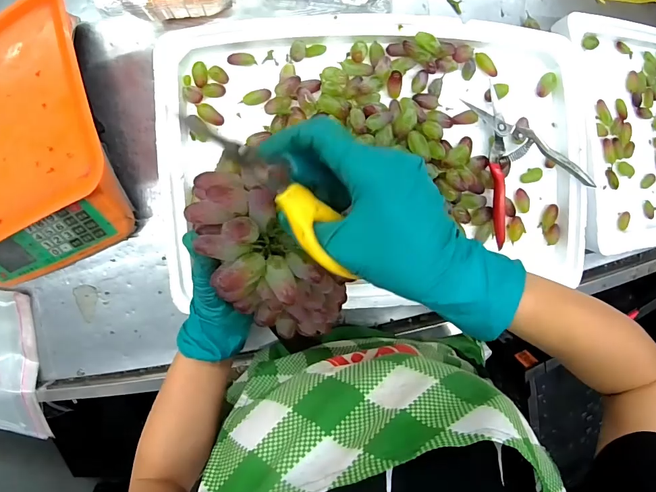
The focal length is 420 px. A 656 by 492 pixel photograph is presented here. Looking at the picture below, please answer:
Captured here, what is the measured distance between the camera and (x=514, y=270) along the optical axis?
217mm

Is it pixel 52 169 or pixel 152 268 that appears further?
pixel 152 268

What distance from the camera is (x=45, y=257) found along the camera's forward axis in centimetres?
39.9

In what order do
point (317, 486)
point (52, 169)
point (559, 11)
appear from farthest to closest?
point (559, 11) → point (52, 169) → point (317, 486)

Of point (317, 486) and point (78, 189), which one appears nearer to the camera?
point (317, 486)

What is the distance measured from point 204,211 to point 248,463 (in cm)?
14.7

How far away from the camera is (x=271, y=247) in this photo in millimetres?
259

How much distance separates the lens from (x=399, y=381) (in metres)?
0.219

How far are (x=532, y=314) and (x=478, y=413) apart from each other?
2.66 inches

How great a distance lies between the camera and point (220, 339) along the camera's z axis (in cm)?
32.2

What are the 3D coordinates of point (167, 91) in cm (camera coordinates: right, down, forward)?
(-15.8, -15.9, 37.6)

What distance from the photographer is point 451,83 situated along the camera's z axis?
41.9 centimetres

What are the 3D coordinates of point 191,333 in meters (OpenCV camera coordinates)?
(-0.111, 0.071, 0.321)

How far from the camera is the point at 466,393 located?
20.3cm

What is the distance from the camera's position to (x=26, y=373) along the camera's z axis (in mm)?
455

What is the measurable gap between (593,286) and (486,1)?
0.384 metres

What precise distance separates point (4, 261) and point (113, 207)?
16.9 cm

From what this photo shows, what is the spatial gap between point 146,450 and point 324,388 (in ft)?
0.712

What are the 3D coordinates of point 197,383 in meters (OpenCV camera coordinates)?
(-0.109, 0.116, 0.325)

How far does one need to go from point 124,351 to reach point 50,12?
410 mm

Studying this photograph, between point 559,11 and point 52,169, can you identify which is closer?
point 52,169

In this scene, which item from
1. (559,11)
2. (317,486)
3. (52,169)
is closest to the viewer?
(317,486)

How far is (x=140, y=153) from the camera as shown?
42.5cm
